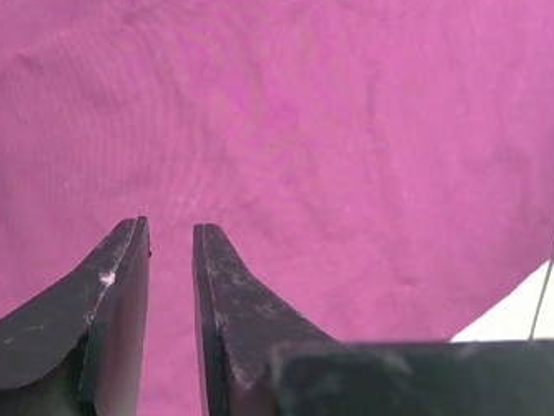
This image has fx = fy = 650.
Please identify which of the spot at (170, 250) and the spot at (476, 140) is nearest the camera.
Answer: the spot at (170, 250)
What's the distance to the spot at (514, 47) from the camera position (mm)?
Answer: roughly 441 mm
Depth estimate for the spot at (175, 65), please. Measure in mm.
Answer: roughly 321 mm
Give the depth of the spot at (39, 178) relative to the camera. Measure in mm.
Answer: roughly 300 mm
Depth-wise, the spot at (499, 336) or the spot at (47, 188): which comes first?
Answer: the spot at (47, 188)
